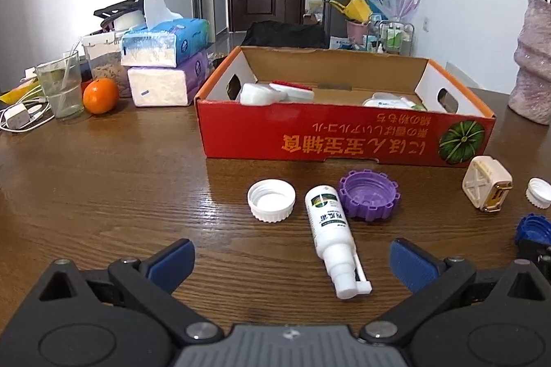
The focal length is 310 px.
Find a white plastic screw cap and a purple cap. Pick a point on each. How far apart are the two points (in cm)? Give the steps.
White plastic screw cap: pixel (270, 198), depth: about 26.3 cm
Purple cap: pixel (368, 196), depth: about 26.9 cm
Difference in the image plane: about 8.7 cm
Depth difference = 26.9 - 26.3 = 0.6 cm
Total distance = sqrt(difference in the image plane^2 + depth difference^2) = sqrt(8.7^2 + 0.6^2) = 8.7 cm
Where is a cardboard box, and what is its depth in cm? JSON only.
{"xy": [334, 126], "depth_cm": 29.8}
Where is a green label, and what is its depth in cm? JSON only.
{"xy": [320, 200], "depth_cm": 24.0}
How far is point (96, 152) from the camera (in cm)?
33.9
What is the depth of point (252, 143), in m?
0.32
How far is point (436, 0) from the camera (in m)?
1.42
